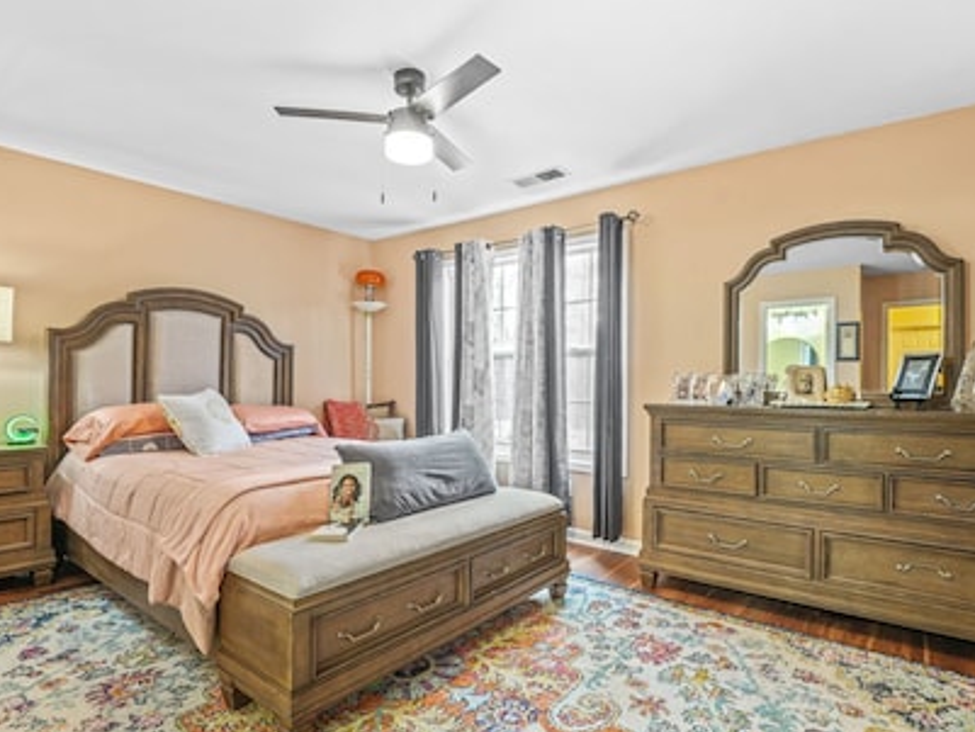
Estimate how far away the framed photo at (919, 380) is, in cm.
280.8
